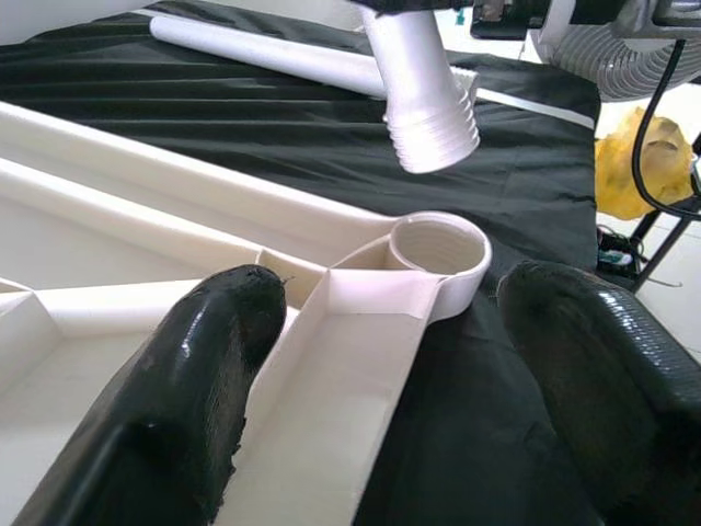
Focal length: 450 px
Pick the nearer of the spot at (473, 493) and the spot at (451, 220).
The spot at (473, 493)
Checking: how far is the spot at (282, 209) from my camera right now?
30.2 centimeters
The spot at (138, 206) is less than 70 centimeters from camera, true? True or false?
True
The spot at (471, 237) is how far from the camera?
28.9 centimeters
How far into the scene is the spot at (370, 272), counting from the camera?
25.7 centimeters
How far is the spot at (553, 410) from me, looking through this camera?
8.1 centimeters
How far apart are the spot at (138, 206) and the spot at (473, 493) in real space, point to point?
25.8 centimeters
